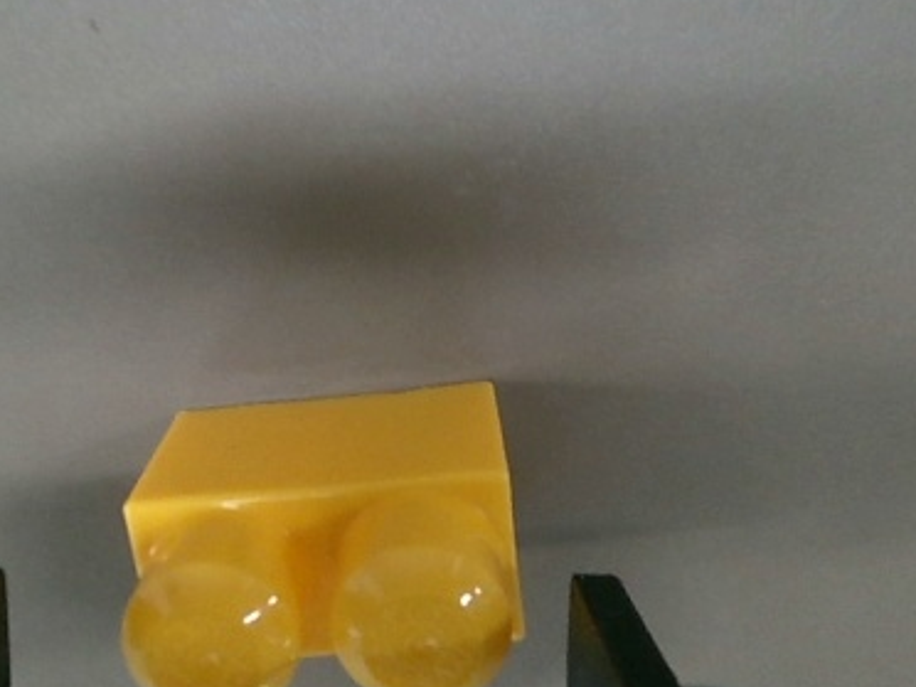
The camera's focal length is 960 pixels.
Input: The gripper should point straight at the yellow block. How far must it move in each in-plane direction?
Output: right: 8 millimeters; up: 16 millimeters
